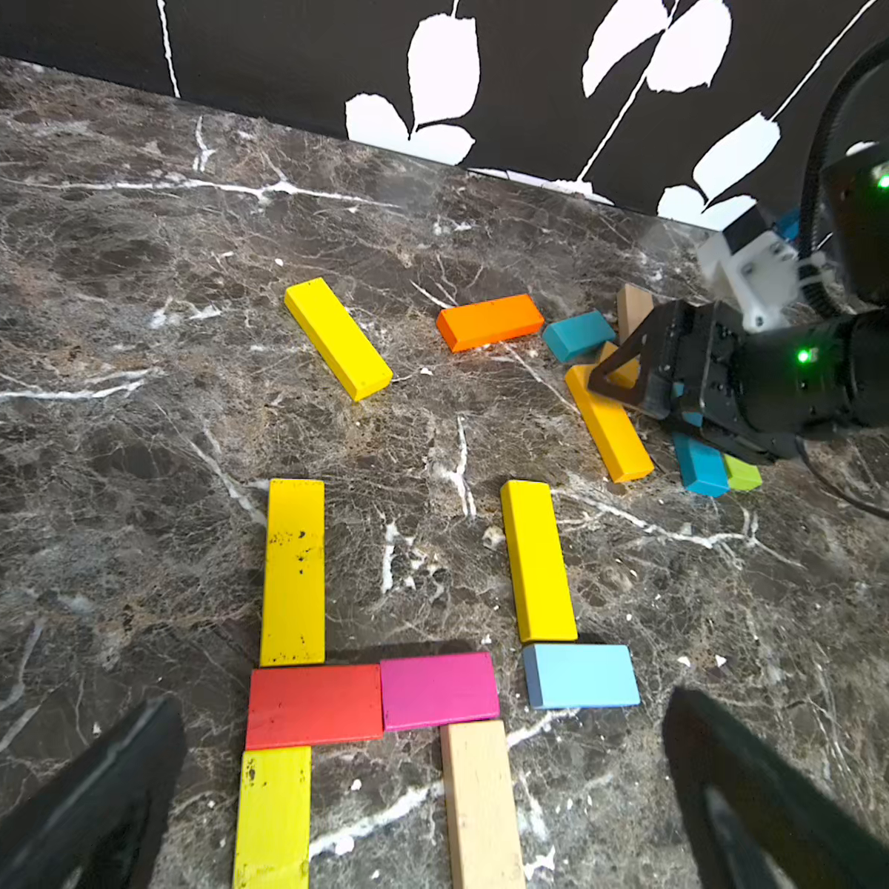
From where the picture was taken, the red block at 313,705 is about 9 in away.
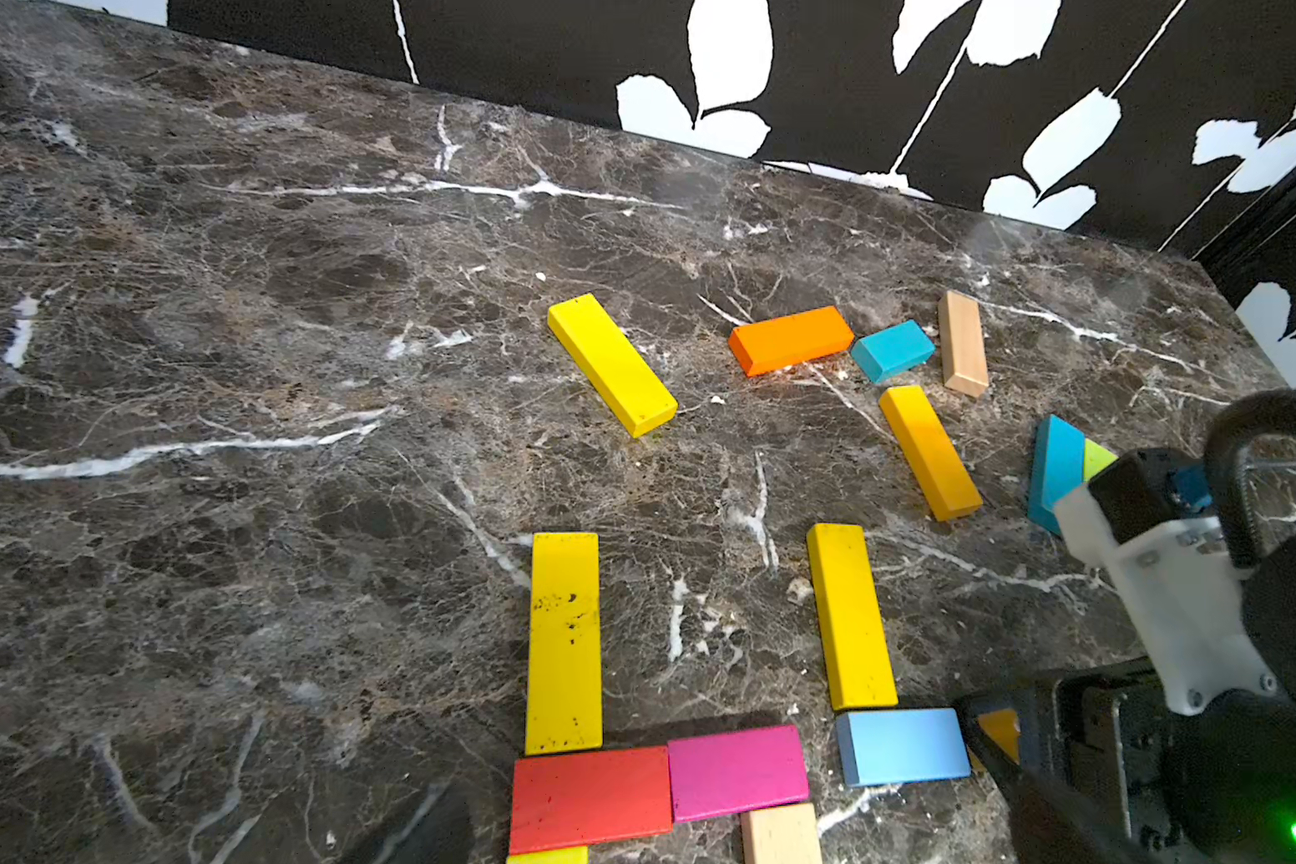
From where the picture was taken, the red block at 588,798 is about 9 in away.
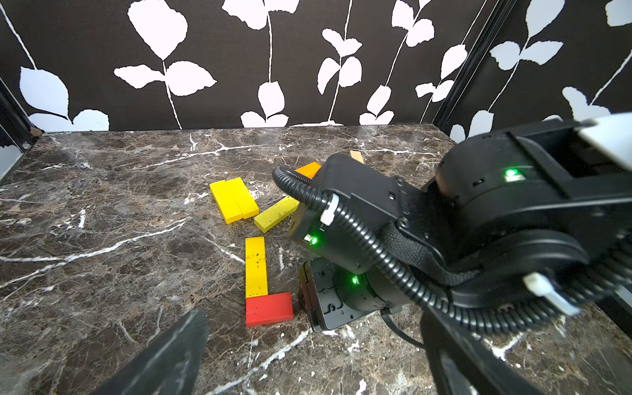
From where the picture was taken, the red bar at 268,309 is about 11 in away.
